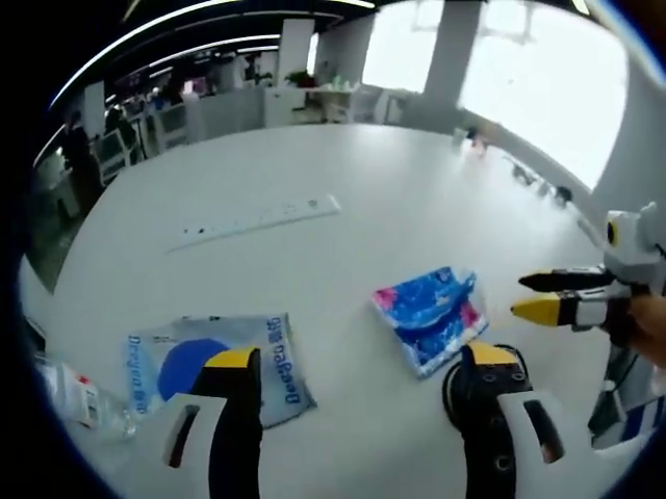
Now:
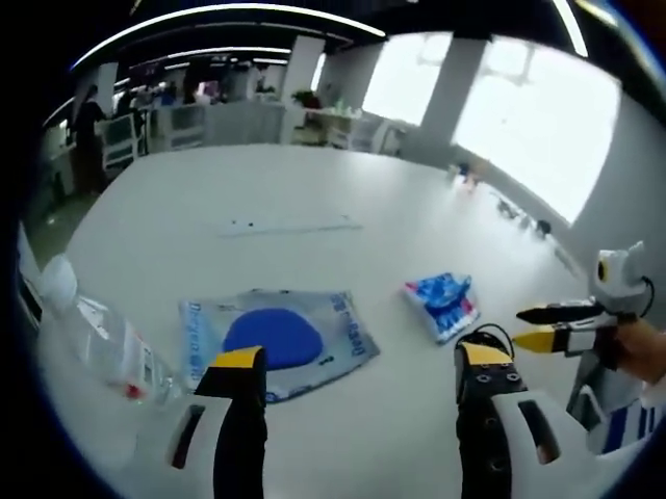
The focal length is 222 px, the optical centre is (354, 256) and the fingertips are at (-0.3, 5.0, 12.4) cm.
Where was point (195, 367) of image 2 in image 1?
[140, 401]
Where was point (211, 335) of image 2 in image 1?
[150, 369]
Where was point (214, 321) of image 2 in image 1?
[152, 354]
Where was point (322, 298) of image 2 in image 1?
[257, 324]
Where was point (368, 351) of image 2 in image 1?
[304, 401]
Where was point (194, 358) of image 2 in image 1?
[137, 393]
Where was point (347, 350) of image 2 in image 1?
[279, 396]
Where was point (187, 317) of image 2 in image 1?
[127, 352]
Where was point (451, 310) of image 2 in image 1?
[444, 326]
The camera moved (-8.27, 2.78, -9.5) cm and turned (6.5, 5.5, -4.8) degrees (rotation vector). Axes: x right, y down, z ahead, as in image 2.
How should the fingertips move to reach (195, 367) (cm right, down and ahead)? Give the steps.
Match in image 1: (140, 401)
Lens distortion: too large to triangulate
Estimated depth ≈ 15.7 cm
Right of the camera ≈ -15.9 cm
Down from the camera ≈ 11.1 cm
From the fingertips = (right, down, depth) − fingertips = (-15.9, 11.1, 15.7) − (-0.3, 5.0, 12.4) = (-15.6, 6.1, 3.3) cm
Would closing now pinch that exact spot? no
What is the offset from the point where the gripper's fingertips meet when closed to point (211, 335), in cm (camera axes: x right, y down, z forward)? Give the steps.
Match in image 1: (150, 369)
Lens distortion: too large to triangulate
Estimated depth ≈ 19.2 cm
Right of the camera ≈ -15.5 cm
Down from the camera ≈ 8.6 cm
From the fingertips = (right, down, depth) − fingertips = (-15.5, 8.6, 19.2) − (-0.3, 5.0, 12.4) = (-15.2, 3.6, 6.8) cm
Would closing now pinch that exact spot? no
